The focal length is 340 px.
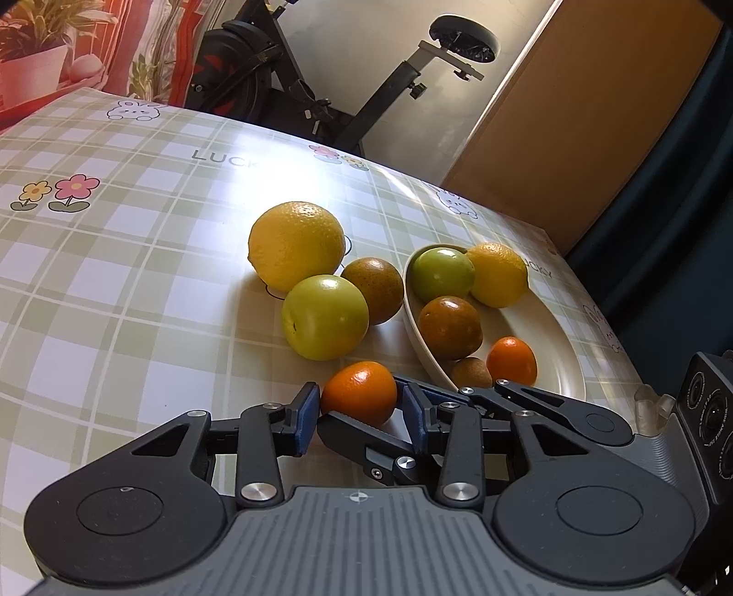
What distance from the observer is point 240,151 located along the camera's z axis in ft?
1.02

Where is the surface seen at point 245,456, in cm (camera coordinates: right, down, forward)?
(-2.7, 3.5, 7.3)

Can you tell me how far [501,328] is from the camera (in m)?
0.29

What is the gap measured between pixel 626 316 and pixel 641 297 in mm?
47

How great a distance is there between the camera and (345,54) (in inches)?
40.35

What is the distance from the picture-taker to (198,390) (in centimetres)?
14.7

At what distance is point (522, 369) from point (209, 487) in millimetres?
208

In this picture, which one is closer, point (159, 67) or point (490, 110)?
point (490, 110)

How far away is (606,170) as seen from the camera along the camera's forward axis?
0.50 m

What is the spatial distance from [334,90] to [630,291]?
1.19 meters

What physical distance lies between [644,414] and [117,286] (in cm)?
53.0

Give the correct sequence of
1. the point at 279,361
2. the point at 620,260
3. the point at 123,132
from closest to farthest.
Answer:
the point at 279,361
the point at 123,132
the point at 620,260

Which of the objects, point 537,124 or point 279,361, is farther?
point 537,124

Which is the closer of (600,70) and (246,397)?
(246,397)

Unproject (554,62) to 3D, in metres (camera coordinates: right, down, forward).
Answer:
(0.346, -0.440, 0.420)

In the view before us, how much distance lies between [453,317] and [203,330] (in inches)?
5.69

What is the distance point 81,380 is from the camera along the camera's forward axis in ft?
0.39

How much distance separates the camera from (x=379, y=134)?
124.9 cm

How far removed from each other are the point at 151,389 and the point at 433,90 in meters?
1.39

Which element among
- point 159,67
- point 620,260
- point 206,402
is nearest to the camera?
point 206,402

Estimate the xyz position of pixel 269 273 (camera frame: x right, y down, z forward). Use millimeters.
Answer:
(-50, -20, 186)

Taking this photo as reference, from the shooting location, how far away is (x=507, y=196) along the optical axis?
61.3 centimetres

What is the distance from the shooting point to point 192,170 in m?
0.26
